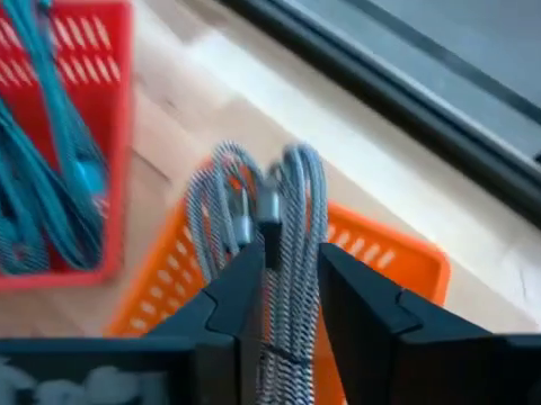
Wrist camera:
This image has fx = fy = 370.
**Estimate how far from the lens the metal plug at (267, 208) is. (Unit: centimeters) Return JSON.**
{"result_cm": 12.6}

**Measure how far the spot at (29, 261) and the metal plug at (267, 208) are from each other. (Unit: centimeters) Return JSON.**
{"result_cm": 12.0}

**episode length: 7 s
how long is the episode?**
7 s

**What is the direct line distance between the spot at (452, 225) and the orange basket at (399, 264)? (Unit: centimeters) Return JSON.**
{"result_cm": 7.7}

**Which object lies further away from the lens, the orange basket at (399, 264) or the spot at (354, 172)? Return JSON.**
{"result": "spot at (354, 172)"}

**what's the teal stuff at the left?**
It looks like a coiled teal cable.

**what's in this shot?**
A black gripper is over an orange basket with a bundled grey braided cable, next to a red basket of teal cable on a light wooden surface.

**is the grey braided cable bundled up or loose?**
It's bundled up in long loops.

